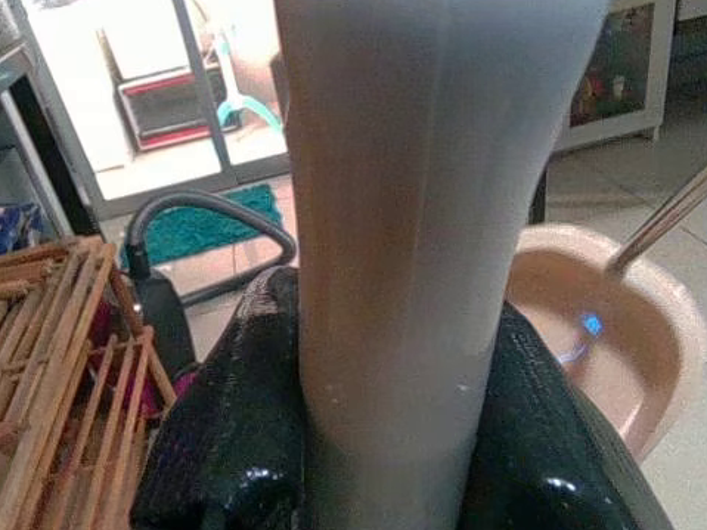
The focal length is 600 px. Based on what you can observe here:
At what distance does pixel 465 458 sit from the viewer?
67 millimetres

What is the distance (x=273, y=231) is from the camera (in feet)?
4.067

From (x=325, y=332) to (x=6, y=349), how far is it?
75.0 cm

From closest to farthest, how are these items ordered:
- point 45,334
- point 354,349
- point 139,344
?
point 354,349 → point 45,334 → point 139,344

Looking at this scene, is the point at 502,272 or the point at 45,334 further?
the point at 45,334

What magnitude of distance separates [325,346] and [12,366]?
720mm

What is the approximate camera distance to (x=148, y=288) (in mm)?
1046

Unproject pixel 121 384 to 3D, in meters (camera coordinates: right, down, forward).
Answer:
(-0.345, 0.178, 0.885)

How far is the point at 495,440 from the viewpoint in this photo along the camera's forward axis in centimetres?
6.2

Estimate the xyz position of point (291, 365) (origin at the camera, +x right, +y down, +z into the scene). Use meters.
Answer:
(-0.007, 0.011, 0.067)

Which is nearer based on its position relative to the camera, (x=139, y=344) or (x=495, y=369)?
(x=495, y=369)

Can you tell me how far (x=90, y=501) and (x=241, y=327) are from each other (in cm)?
78.8

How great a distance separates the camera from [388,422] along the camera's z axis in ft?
0.203

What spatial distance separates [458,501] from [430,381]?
0.76 inches

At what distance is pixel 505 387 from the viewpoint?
65mm

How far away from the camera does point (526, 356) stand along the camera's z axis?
0.069 m

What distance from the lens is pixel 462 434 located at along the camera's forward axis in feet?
0.211

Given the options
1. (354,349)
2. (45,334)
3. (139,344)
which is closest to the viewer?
(354,349)

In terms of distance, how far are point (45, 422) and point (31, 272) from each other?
0.999 ft

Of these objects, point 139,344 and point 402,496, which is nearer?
point 402,496

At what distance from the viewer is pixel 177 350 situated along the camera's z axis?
1077 mm

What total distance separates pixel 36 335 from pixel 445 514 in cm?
76.6

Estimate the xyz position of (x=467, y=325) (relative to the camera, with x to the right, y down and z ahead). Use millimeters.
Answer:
(11, 6, 57)
